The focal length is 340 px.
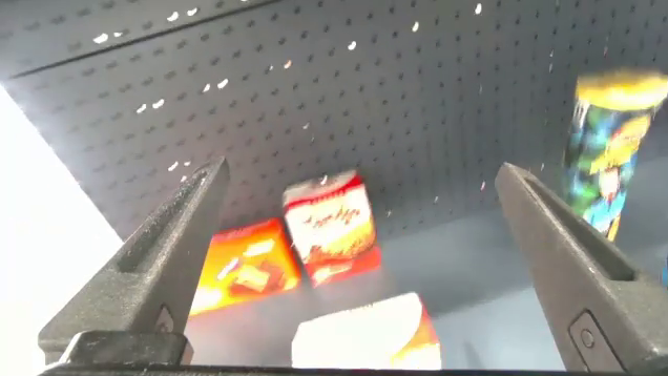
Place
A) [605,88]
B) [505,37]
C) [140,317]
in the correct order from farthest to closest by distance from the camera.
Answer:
[505,37] > [605,88] > [140,317]

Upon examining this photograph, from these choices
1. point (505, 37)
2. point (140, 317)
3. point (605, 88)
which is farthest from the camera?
point (505, 37)

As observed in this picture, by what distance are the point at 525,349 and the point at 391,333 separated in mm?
204

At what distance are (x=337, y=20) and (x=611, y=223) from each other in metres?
0.398

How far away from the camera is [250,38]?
1.207ft

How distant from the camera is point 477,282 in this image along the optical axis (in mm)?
436

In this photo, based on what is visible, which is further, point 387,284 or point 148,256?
point 387,284

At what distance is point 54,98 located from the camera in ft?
1.199

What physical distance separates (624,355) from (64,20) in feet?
1.516

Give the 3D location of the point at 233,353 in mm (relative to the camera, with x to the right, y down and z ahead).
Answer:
(-124, 205, 424)

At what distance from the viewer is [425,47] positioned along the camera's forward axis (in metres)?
0.409

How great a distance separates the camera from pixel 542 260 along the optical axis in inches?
3.59

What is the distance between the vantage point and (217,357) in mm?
424

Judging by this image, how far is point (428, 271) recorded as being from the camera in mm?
469

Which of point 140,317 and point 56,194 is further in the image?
point 56,194

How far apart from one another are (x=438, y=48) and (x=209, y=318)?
467 millimetres

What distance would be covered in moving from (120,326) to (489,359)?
0.383 metres

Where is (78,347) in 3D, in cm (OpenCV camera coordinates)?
(-4.3, 2.7, 5.7)

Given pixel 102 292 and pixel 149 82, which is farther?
pixel 149 82

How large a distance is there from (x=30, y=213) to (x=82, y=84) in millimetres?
202

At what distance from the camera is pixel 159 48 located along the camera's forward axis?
359mm

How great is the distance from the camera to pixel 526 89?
0.457 meters

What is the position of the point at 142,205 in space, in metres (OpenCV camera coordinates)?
(-0.245, 0.022, 0.439)
